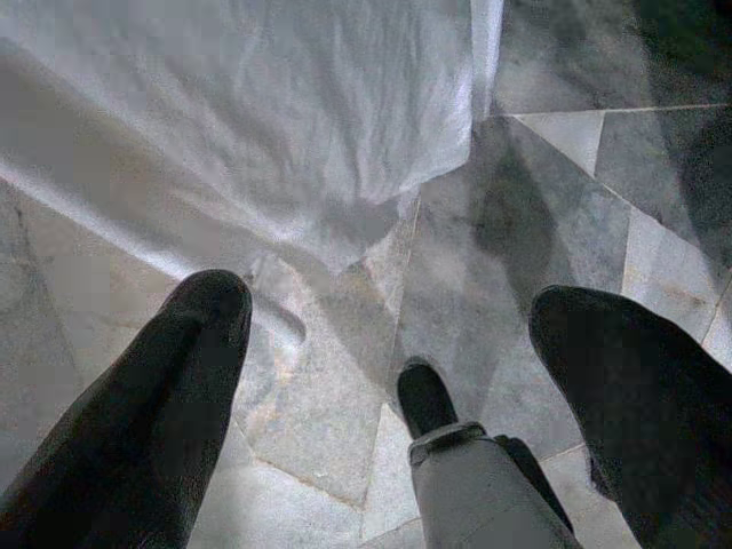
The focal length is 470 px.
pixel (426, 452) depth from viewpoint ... 34 centimetres.
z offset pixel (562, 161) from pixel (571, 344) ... 57 centimetres.
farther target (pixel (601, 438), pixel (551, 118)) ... Pixel (551, 118).
